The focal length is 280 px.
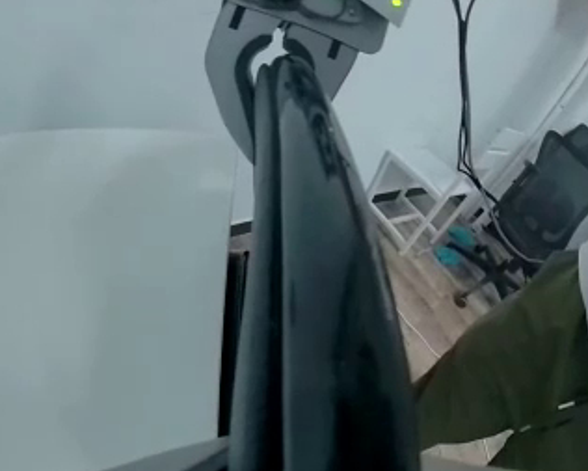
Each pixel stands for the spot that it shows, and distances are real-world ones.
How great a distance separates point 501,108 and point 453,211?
34.19 inches

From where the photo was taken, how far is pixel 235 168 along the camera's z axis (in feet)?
1.381

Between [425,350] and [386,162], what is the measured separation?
1.026 meters

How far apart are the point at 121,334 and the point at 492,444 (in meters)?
1.555

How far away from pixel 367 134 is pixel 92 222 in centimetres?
132.3

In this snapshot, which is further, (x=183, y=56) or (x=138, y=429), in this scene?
(x=183, y=56)

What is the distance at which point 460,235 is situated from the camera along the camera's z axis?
1917mm

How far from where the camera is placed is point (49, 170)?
1.107 feet

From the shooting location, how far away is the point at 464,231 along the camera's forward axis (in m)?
1.992

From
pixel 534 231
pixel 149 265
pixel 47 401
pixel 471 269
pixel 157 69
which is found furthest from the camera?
pixel 471 269

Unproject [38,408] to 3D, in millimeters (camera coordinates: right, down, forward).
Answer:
(-207, 127, 146)

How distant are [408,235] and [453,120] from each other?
0.785 metres

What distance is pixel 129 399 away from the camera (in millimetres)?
175

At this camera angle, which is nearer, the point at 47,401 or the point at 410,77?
the point at 47,401

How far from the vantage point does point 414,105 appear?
4.535ft

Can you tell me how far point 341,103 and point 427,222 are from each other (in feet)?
2.423

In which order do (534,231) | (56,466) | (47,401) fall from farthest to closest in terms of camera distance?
(534,231) > (47,401) > (56,466)

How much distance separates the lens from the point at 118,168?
36.6 cm

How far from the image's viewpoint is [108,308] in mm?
225

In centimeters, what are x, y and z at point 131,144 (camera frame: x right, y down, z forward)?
(-25.5, -15.5, 41.5)

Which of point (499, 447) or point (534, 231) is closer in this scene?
point (499, 447)

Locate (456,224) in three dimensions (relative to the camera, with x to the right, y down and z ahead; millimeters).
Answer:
(1241, -124, 2031)

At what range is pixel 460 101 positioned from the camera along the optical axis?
1.548 meters
